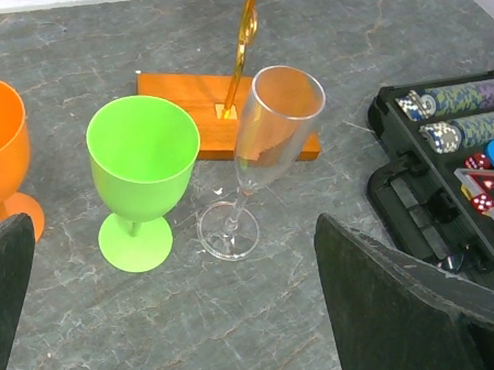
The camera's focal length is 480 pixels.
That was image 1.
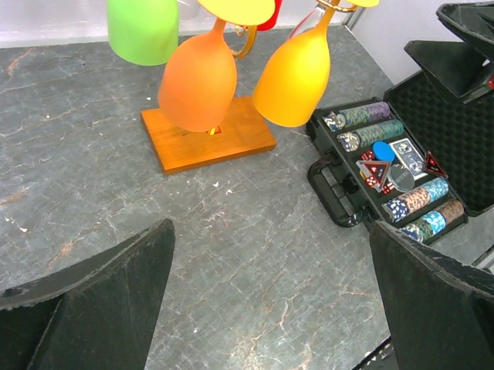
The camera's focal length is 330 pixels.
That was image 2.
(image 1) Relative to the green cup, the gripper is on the right.
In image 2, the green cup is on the left.
